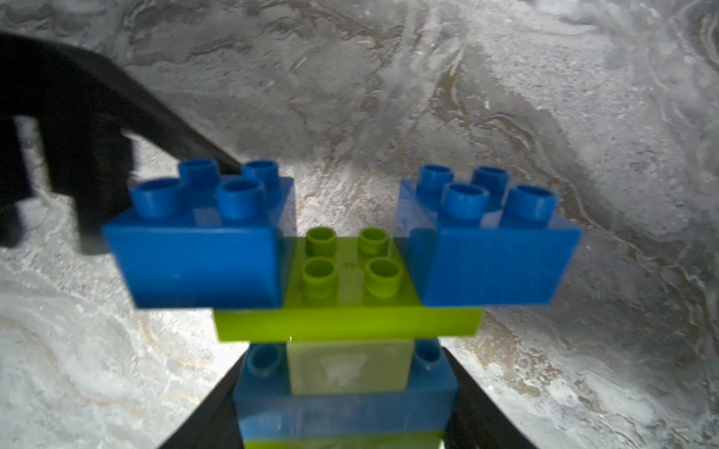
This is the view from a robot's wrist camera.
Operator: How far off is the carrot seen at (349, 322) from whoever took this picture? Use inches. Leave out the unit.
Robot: 2.5
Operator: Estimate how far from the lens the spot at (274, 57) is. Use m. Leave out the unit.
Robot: 0.188
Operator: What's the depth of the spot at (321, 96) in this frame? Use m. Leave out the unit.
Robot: 0.182
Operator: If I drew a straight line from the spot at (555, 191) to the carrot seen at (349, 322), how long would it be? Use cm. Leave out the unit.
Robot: 17.2
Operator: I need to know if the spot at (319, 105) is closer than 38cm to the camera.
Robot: yes
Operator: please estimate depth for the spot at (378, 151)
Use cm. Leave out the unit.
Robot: 17.5
